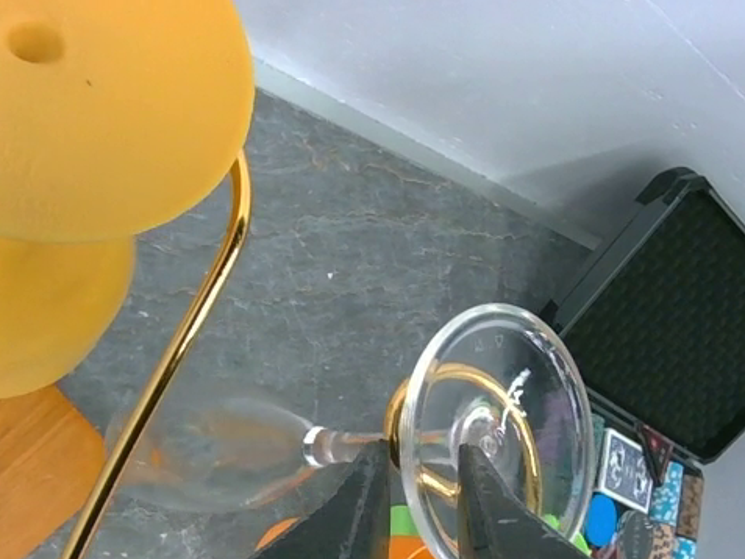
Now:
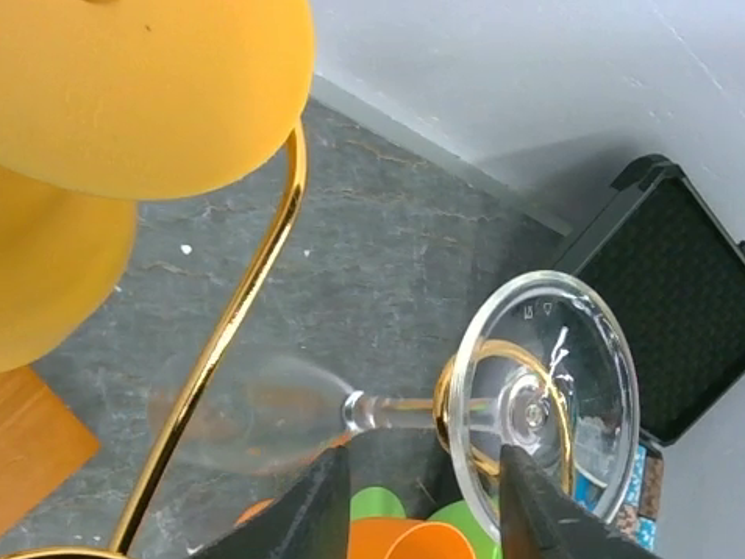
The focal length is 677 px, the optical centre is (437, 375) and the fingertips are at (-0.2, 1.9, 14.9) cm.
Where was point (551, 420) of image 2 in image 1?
[510, 446]
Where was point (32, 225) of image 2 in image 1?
[18, 265]
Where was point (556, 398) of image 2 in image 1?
[519, 421]
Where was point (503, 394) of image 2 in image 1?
[456, 426]
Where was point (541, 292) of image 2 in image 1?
[490, 325]
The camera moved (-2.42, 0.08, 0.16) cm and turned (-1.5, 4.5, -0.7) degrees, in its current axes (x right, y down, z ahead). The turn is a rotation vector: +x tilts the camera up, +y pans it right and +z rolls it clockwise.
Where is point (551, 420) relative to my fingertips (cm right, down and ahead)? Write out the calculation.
In image 1: (510, 446)
Lens distortion: small
Corrected for the turn = (510, 446) rotated by (1.5, -4.5, 0.7) degrees = (456, 428)
Disparity in x = 456 - 551 = -95 px
Pixels from centre = 456 - 437 = 19 px
Depth = (focal length * move right - pixels from centre * move ahead) / disparity = (677 * (-2.42) - 19 * 0.16) / (-95) = (-1638.34 - 3.04) / (-95) = -1641.38 / (-95) = 17.3 cm
Right of the camera = (x - centre x) * depth / focal length = (551 - 437) * 17.3 / 677 = 2.9 cm
Down from the camera = (y - centre y) * depth / focal length = (420 - 375) * 17.3 / 677 = 1.1 cm
From the fingertips = (right, down, depth) - fingertips = (2.9, 1.1, 17.3) - (-0.2, 1.9, 14.9) = (3.1, -0.8, 2.4) cm
Is that point where the fingertips would close? no
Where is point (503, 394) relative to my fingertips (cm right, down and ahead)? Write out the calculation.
In image 1: (456, 426)
Lens distortion: small
Corrected for the turn = (456, 426) rotated by (1.5, -4.5, 0.7) degrees = (402, 408)
Disparity in x = 402 - 503 = -101 px
Pixels from centre = 402 - 437 = -35 px
Depth = (focal length * move right - pixels from centre * move ahead) / disparity = (677 * (-2.42) - (-35) * 0.16) / (-101) = (-1638.34 - (-5.6)) / (-101) = -1632.74 / (-101) = 16.2 cm
Right of the camera = (x - centre x) * depth / focal length = (503 - 437) * 16.2 / 677 = 1.6 cm
Down from the camera = (y - centre y) * depth / focal length = (394 - 375) * 16.2 / 677 = 0.5 cm
From the fingertips = (right, down, depth) - fingertips = (1.6, 0.5, 16.2) - (-0.2, 1.9, 14.9) = (1.8, -1.4, 1.3) cm
Is that point where the fingertips would close? no
